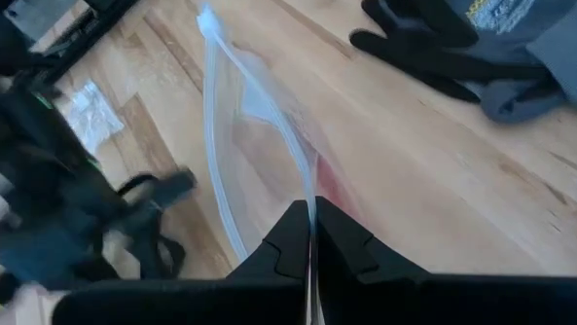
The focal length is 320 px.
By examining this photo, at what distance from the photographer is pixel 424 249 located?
0.226 m

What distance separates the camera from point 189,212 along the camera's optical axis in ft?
1.042

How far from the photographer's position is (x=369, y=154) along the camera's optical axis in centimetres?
26.7

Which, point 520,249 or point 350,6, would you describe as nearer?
point 520,249

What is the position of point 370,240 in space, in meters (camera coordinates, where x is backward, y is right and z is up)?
(-0.073, 0.018, -0.018)

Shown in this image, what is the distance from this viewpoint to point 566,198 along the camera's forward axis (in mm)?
206

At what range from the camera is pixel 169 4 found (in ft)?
1.584

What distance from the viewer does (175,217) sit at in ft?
1.057

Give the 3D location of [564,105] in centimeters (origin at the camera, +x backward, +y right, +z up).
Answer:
(-22.5, 19.2, 4.0)

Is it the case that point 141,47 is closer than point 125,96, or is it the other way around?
point 125,96

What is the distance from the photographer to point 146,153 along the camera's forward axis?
37.6 cm

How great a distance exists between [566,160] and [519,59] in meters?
0.077

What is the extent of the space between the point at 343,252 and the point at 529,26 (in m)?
0.268

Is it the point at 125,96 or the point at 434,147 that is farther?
the point at 125,96

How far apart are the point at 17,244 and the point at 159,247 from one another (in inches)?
4.38

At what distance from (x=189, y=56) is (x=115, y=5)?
227mm

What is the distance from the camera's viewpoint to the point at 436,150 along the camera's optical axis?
9.76 inches

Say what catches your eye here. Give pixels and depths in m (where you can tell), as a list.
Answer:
- clear bag (252, 122)
- black glove (499, 28): 0.251 m
